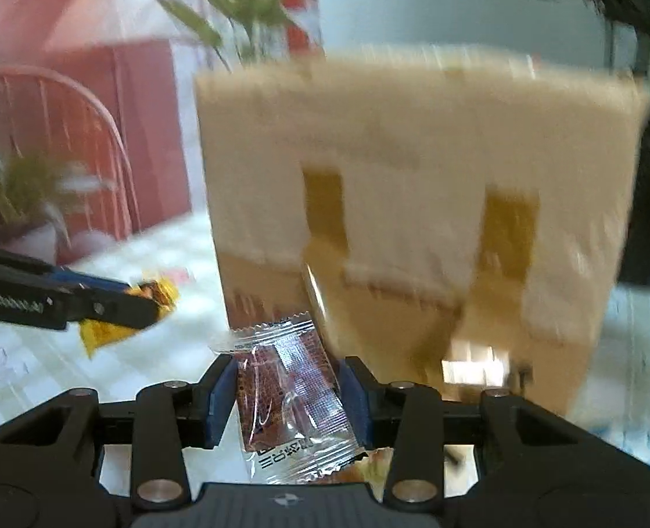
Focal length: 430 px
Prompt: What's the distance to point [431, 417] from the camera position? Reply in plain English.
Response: Seen from the camera, point [431, 417] lies at a depth of 0.08 m.

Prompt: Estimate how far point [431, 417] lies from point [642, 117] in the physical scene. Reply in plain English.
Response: The distance separating point [642, 117] and point [431, 417] is roughly 0.17 m.

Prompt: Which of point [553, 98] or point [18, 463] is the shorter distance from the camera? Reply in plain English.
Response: Comparing point [553, 98] and point [18, 463], the smaller distance from the camera belongs to point [18, 463].

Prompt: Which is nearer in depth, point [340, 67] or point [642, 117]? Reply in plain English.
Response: Comparing point [340, 67] with point [642, 117], the nearer to the camera is point [642, 117].

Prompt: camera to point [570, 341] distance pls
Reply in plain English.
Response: Point [570, 341] has a depth from the camera of 0.20 m.

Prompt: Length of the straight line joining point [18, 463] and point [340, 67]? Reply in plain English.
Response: Taking depth into account, point [18, 463] and point [340, 67] are 0.22 m apart.

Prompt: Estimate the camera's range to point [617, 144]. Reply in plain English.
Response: The picture puts point [617, 144] at a depth of 0.15 m.

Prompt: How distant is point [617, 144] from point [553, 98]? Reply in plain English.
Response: The direct distance between point [553, 98] and point [617, 144] works out to 0.04 m.

